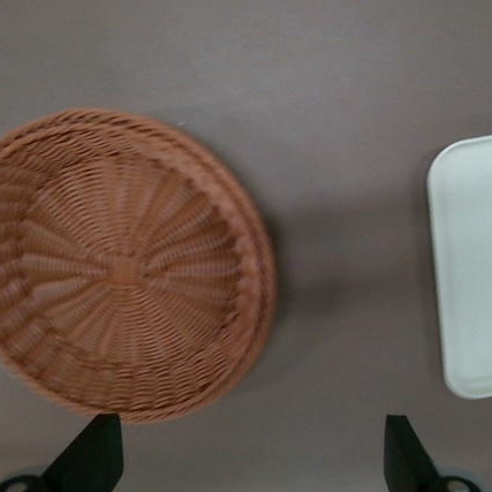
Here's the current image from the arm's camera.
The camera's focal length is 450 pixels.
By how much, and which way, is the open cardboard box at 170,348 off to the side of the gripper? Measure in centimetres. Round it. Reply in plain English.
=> There isn't an open cardboard box in this view.
Tell me how far the end effector's fingertips are from the basket at 110,260. Measure in centimetres. Round it. Reply in plain English.
=> The distance separating the basket at 110,260 from the fingertips is 32cm.
